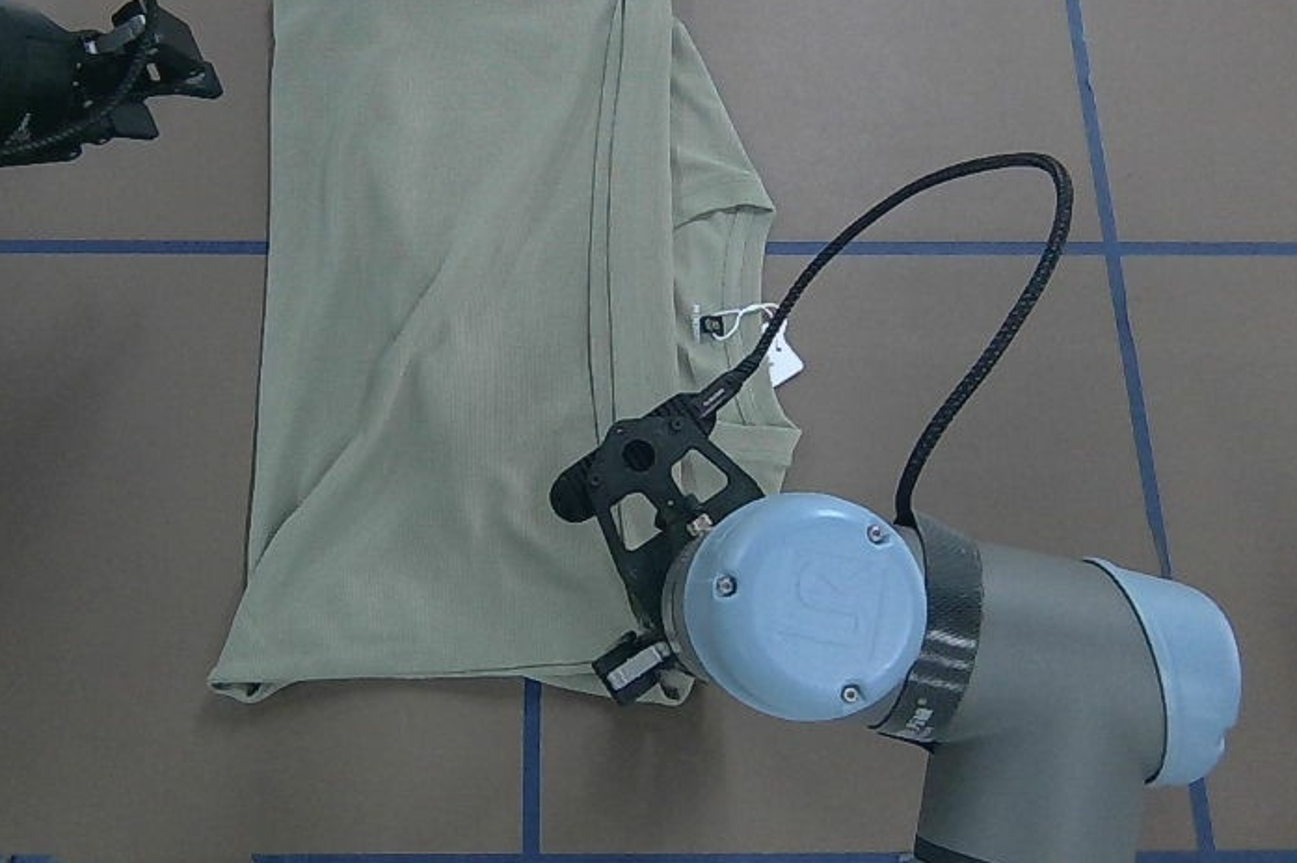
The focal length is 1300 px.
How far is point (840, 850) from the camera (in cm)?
76.3
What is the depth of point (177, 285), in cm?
89.0
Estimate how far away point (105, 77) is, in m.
0.667
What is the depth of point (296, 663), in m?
0.776
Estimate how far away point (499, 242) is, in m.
0.883
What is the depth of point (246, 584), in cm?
79.9
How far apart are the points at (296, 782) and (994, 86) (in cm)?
67.9
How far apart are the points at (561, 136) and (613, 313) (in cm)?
14.2
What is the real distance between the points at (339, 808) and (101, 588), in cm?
20.6
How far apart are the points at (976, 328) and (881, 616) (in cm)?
50.0
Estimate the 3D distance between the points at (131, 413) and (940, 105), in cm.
60.5
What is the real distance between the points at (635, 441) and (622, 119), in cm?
40.0
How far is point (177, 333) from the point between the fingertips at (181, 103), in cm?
16.7
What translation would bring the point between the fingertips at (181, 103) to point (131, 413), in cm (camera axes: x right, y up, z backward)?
-5.6, -18.6, -7.7
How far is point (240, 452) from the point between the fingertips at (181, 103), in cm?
22.4
